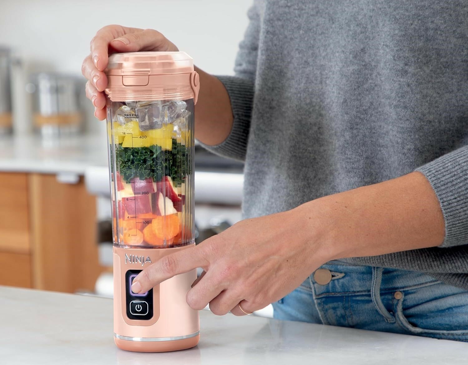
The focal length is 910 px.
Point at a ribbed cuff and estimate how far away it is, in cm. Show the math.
Pixel: (239, 115)
Edges: (232, 157), (240, 78)
Apparent size = √((240 − 232)² + (157 − 78)²) = 79 px
Physical size ≈ 9.2 cm
Distance from the camera = focal length × physical size / apparent size = 910 × 9.2 / 79 = 106.0 cm
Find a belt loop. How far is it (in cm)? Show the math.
Pixel: (377, 294)
Edges: (372, 266), (388, 322)
Apparent size = √((388 − 372)² + (322 − 266)²) = 58 px
Physical size ≈ 5.8 cm
Distance from the camera = focal length × physical size / apparent size = 910 × 5.8 / 58 = 91.0 cm
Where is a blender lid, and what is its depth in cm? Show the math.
Pixel: (151, 76)
Edges: (107, 75), (199, 77)
Apparent size = √((199 − 107)² + (77 − 75)²) = 92 px
Physical size ≈ 8.0 cm
Distance from the camera = focal length × physical size / apparent size = 910 × 8.0 / 92 = 79.1 cm
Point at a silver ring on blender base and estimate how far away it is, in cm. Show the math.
Pixel: (156, 338)
Edges: (115, 337), (199, 333)
Apparent size = √((199 − 115)² + (337 − 333)²) = 84 px
Physical size ≈ 7.3 cm
Distance from the camera = focal length × physical size / apparent size = 910 × 7.3 / 84 = 79.1 cm
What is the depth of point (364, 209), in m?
0.79
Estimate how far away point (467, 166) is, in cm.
81.0
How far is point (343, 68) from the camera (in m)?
0.93
